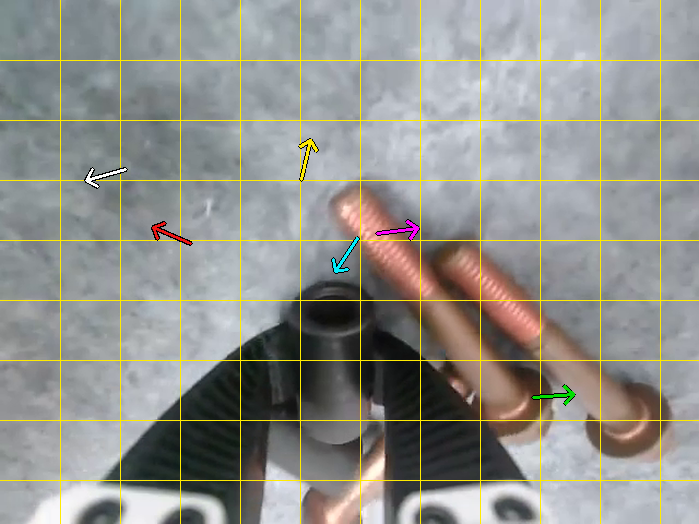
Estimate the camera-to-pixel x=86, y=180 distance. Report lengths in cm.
~9.5 centimetres
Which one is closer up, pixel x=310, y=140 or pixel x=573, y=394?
Pixel x=310, y=140
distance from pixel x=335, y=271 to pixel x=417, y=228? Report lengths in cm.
~2.0 centimetres
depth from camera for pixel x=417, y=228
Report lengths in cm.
~10.0 centimetres
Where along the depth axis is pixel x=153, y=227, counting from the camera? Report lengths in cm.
~10.1 centimetres
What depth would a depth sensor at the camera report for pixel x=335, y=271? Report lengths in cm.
~10.6 centimetres
